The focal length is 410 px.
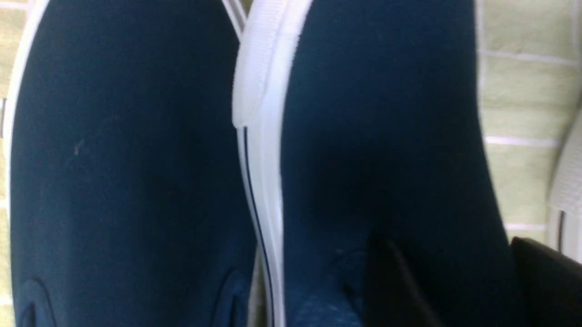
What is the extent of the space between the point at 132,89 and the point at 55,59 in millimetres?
26

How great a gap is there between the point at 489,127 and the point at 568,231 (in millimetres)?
57

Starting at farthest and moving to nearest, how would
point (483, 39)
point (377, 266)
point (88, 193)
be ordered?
point (483, 39)
point (88, 193)
point (377, 266)

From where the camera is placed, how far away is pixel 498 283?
98 mm

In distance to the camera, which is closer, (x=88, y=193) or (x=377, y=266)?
(x=377, y=266)

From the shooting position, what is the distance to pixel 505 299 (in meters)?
0.097

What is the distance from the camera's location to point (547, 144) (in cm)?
19.5

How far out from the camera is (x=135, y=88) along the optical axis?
0.128 meters

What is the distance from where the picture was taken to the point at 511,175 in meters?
0.195

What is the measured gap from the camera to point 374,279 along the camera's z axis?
0.096 metres

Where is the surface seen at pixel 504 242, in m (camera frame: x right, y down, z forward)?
(0.053, 0.019, 0.104)

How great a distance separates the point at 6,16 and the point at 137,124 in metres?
0.091

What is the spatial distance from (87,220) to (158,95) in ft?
0.142

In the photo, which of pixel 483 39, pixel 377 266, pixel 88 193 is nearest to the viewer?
pixel 377 266

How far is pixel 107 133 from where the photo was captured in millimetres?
124

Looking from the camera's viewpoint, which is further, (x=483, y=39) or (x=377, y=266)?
(x=483, y=39)

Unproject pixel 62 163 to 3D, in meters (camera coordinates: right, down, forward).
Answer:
(-0.069, -0.002, 0.124)

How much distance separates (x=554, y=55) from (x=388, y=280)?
166 millimetres

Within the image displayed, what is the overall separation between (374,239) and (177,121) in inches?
2.78

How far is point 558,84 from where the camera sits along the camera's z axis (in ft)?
0.643

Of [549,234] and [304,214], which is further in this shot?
[549,234]

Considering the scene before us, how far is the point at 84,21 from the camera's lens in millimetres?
128

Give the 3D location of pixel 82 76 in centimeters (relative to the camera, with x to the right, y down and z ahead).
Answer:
(-6.5, -2.8, 12.7)
